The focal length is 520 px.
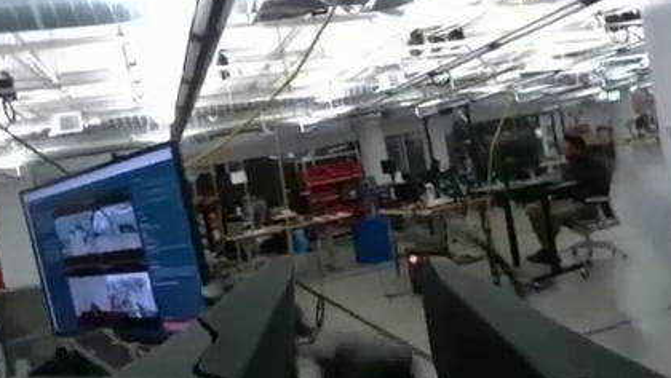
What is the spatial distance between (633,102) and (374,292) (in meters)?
3.919

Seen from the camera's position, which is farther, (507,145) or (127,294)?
(507,145)

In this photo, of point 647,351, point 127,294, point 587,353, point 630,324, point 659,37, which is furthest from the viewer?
point 659,37

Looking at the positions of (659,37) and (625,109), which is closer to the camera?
(659,37)

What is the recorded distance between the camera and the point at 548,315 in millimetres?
4218

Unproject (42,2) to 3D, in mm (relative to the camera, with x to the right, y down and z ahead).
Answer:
(-1981, -1261, 3373)

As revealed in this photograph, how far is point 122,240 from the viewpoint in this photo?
114.6 cm

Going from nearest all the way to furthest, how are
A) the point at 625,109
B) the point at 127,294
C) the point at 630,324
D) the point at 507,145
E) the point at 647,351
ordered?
1. the point at 127,294
2. the point at 647,351
3. the point at 630,324
4. the point at 507,145
5. the point at 625,109

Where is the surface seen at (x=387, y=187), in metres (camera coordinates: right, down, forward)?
(0.614, -0.018, 6.270)

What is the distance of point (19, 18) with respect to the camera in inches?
134.92

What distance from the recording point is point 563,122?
20.498ft

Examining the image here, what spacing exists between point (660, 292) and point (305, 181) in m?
3.681

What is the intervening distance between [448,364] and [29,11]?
13.456 ft

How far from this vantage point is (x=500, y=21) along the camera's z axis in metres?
5.814

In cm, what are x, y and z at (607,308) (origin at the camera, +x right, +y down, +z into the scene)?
(212.5, 93.9, 413.3)

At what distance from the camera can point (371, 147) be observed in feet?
20.806

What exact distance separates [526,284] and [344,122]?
9.083ft

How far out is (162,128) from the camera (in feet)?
18.562

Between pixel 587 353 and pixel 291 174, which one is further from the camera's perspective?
pixel 291 174

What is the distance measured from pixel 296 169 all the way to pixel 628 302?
363.0cm

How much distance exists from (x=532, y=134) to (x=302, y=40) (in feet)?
8.157

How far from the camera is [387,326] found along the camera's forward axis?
4568 millimetres

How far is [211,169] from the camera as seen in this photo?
5.997 metres
